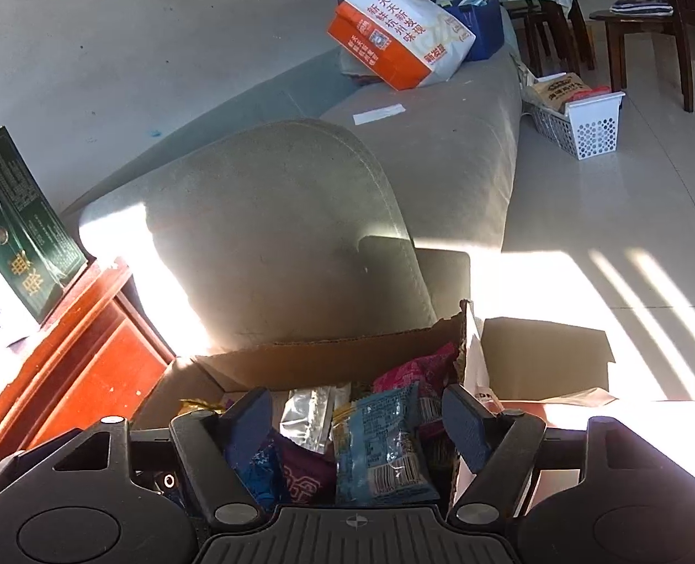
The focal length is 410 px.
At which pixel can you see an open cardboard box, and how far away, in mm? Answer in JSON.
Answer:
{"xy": [330, 355], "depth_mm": 328}

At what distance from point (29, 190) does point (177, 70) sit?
2.326 ft

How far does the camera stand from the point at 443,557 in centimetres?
4.6

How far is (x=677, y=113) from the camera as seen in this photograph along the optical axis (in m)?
1.172

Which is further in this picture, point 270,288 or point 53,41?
point 53,41

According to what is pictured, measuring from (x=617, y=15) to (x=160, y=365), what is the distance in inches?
72.70

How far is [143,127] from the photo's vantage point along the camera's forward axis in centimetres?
81.8

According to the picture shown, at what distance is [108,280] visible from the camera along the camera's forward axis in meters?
0.376

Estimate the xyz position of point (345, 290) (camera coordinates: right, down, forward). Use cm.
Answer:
(-0.2, 0.6, 29.6)

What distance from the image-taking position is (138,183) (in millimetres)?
335

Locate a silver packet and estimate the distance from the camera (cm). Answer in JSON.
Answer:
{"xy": [311, 416], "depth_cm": 29.8}

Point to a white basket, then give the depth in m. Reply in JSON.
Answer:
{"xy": [583, 129], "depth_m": 1.067}

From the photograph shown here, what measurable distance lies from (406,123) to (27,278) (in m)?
0.734

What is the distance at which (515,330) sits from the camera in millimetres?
732

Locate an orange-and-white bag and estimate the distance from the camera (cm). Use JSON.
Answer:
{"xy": [402, 41], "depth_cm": 95.9}

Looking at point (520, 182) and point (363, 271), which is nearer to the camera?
point (363, 271)

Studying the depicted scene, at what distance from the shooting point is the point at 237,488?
2.53 inches

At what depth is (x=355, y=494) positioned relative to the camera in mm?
208

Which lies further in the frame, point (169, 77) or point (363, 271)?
point (169, 77)

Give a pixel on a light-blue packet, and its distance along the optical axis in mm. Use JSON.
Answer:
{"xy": [381, 454], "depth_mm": 216}

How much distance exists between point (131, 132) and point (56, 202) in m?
0.240

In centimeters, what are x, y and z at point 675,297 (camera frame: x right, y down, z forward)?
(64.0, 2.4, 61.8)
